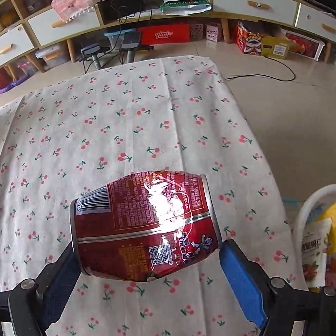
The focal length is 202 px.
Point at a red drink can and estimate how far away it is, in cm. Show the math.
Location: (145, 227)
Endpoints: (129, 174), (156, 278)
Span in the image = √((156 − 129)² + (278 − 174)²) = 107 px
True span ≈ 6.0 cm
Distance = focal length × true span / span in the image = 202 × 6.0 / 107 = 11.3 cm
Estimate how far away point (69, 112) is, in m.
0.29
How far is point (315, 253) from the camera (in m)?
0.20
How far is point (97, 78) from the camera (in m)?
0.32
